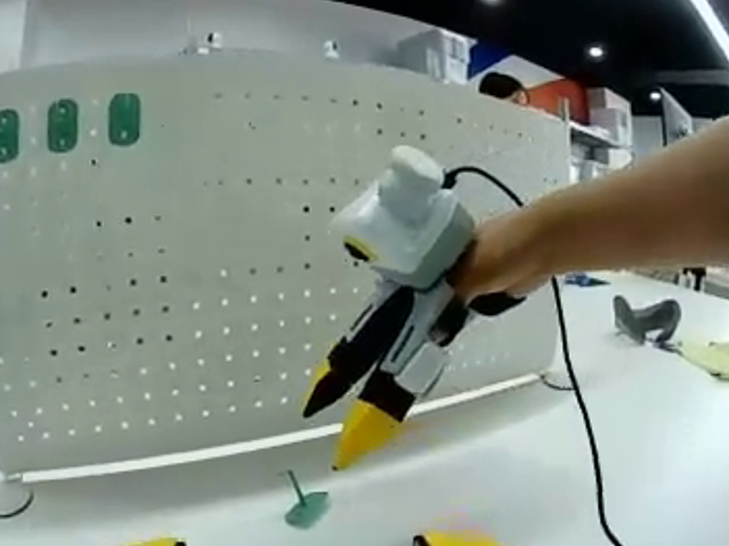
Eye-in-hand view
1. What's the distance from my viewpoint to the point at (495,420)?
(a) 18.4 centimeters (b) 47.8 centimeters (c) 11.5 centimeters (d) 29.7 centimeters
b
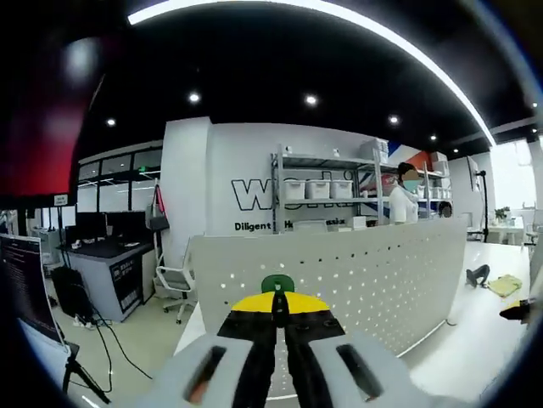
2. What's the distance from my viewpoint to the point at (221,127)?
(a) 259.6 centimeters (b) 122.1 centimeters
a
